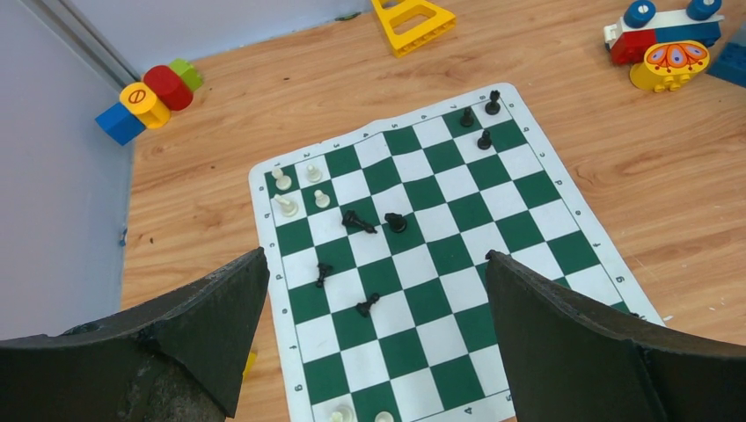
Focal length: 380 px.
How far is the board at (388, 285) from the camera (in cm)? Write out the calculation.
Physical span ≈ 33.3 cm
Edges: (274, 321), (597, 221)
Span in the image = √((597 - 274)² + (321 - 221)²) = 338 px
Distance from the camera = focal length · physical span / span in the image = 380 · 33.3 / 338 = 37.4 cm
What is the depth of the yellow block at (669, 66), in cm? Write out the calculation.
Physical span ≈ 5.1 cm
Edges: (667, 43), (672, 90)
Span in the image = √((672 - 667)² + (90 - 43)²) = 47 px
Distance from the camera = focal length · physical span / span in the image = 380 · 5.1 / 47 = 41.2 cm
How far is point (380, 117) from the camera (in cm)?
46.5
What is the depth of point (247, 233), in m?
0.42
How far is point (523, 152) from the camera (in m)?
0.42
